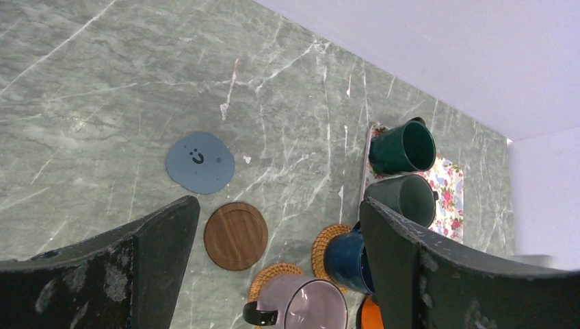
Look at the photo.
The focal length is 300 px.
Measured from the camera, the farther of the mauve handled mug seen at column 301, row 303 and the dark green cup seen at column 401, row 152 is the dark green cup.
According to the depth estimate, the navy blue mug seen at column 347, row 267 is 16.0 inches from the camera.
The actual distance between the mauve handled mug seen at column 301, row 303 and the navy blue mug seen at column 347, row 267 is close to 3.1 inches.
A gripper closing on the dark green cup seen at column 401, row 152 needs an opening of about 3.1 inches.
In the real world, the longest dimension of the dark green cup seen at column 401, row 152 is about 4.6 inches.
